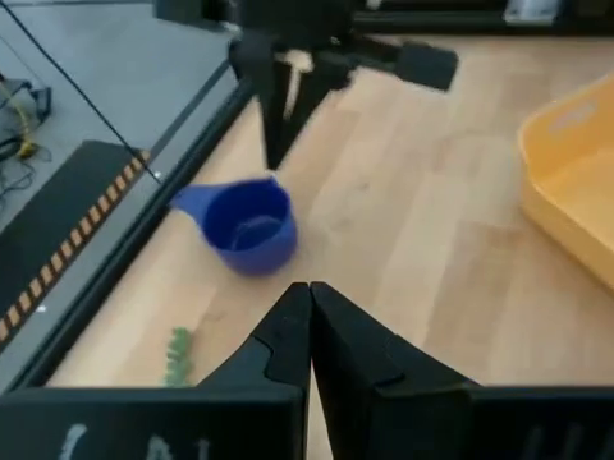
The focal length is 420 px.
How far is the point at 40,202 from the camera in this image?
6.308 feet

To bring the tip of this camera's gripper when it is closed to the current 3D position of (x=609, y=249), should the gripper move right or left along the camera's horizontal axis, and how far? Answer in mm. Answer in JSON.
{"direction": "right", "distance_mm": 202}

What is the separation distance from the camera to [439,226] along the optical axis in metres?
0.39

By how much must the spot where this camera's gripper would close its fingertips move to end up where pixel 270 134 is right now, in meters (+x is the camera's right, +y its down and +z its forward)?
(-0.025, -0.082, 0.161)

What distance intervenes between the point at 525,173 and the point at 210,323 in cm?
29.2

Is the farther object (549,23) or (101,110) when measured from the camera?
(101,110)

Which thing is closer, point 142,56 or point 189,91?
point 189,91

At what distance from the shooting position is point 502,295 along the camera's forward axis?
336 mm

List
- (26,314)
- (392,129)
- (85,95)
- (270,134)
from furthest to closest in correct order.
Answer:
(85,95)
(26,314)
(392,129)
(270,134)

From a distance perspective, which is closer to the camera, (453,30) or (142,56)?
(453,30)

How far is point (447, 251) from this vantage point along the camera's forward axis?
0.37 m

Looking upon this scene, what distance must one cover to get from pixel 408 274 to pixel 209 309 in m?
0.18

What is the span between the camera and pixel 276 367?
0.204 feet

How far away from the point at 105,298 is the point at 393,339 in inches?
16.12

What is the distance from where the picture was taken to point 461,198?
398mm

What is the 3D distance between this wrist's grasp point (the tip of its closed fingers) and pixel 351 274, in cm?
26.8

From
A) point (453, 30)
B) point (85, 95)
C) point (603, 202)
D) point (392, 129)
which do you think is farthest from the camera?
point (85, 95)

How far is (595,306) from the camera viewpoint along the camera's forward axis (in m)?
0.32

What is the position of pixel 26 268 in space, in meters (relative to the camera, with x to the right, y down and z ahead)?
(-1.200, 0.167, 1.668)

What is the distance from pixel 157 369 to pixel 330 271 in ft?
0.58

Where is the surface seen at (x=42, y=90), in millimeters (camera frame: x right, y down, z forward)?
(-1827, -970, 2717)

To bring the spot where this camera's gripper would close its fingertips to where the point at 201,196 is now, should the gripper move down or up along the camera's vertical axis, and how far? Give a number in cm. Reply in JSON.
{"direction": "up", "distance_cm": 5.3}

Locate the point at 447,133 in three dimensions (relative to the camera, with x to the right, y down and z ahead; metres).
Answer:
(0.146, -0.102, 0.450)

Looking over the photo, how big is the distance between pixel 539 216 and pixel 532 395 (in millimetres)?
359

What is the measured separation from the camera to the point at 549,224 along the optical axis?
0.35m

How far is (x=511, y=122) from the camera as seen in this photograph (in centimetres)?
44.1

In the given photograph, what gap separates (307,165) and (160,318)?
0.740ft
